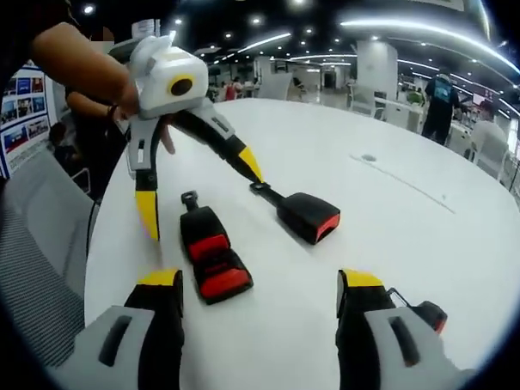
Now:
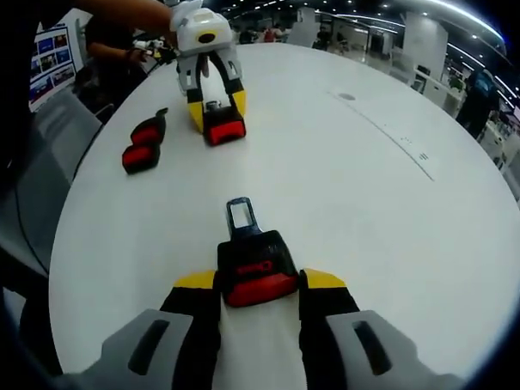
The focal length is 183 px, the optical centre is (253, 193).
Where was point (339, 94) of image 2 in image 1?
[361, 156]
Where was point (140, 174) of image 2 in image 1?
[228, 297]
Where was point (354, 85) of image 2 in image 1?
[357, 139]
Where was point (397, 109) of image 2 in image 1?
[400, 155]
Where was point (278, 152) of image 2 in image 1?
[369, 236]
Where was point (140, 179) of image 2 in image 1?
[233, 304]
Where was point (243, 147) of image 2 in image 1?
[338, 238]
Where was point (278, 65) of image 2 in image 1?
[278, 126]
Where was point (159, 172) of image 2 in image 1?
[260, 290]
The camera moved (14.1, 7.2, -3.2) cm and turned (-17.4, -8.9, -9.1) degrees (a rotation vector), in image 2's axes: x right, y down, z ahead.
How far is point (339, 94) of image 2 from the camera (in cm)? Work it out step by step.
In image 1: (361, 156)
Lens distortion: too large to triangulate
Depth ≈ 34.4 cm
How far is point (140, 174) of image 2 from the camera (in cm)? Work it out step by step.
In image 1: (228, 297)
Lens distortion: too large to triangulate
Depth ≈ 21.0 cm
